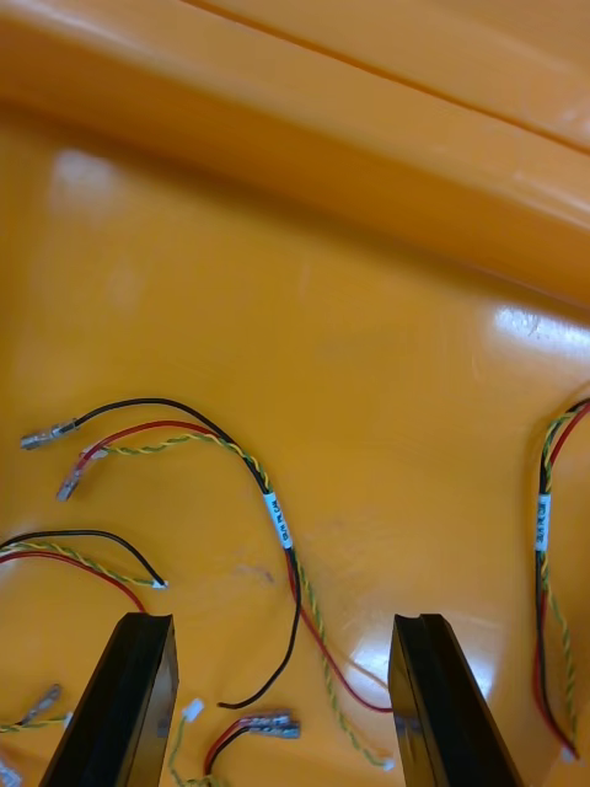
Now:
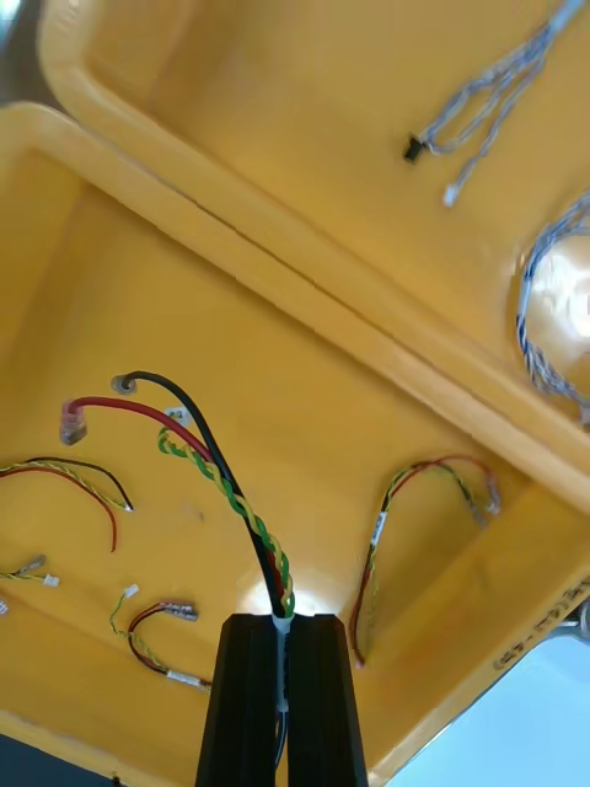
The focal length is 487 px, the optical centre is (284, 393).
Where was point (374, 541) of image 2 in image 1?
[541, 546]
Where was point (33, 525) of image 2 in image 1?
[32, 642]
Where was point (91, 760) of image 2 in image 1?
out of view
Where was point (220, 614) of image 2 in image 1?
[333, 717]
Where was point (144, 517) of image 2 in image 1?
[184, 592]
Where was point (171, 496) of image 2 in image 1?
[216, 550]
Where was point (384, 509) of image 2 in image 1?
[544, 490]
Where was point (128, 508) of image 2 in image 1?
[158, 585]
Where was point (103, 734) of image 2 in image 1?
out of view
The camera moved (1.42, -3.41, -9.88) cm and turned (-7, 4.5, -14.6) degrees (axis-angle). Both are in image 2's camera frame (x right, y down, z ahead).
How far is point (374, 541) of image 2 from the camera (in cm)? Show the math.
Same point in image 1: (541, 546)
Lens distortion: small
Corrected for the turn = (541, 546) rotated by (7, -4.5, 14.6) degrees = (450, 530)
Shift in x = 450 - 374 = 76 px
Pixels from centre = 450 - 284 = 166 px
Depth = (focal length * move right - pixels from centre * move ahead) / shift = (487 * 1.42 - 166 * (-9.88)) / 76 = (691.54 - (-1640.08)) / 76 = 2331.62 / 76 = 30.7 cm
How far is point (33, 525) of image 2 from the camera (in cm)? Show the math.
Same point in image 1: (32, 642)
Lens distortion: small
Corrected for the turn = (32, 642) rotated by (7, -4.5, 14.6) degrees = (-54, 507)
Shift in x = -54 - 33 = -87 px
Pixels from centre = -54 - 284 = -338 px
Depth = (focal length * move right - pixels from centre * move ahead) / shift = (487 * 1.42 - (-338) * (-9.88)) / (-87) = (691.54 - 3339.44) / (-87) = -2647.9 / (-87) = 30.4 cm
